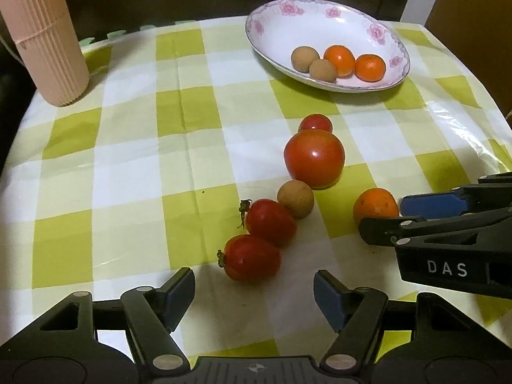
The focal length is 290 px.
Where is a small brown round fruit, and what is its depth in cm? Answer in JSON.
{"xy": [295, 194], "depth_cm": 19.5}
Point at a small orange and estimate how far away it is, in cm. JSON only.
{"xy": [369, 65], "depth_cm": 25.5}
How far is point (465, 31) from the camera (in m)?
0.590
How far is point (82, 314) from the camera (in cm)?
7.4
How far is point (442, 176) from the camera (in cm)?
23.5
